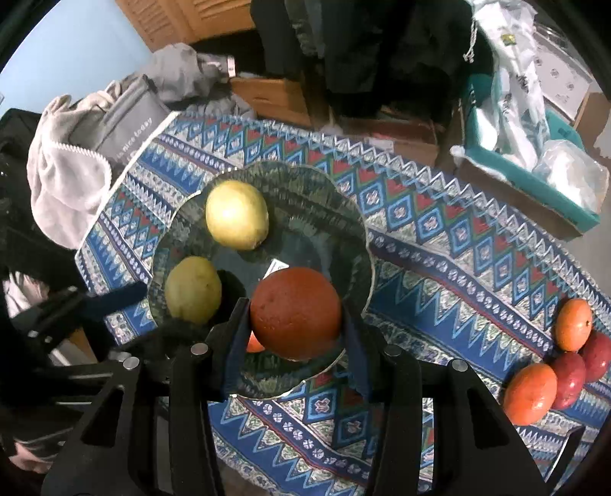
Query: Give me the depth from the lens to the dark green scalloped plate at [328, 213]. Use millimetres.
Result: 257
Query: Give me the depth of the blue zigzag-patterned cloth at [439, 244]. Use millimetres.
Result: 199
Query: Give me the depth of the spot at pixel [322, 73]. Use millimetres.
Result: 442
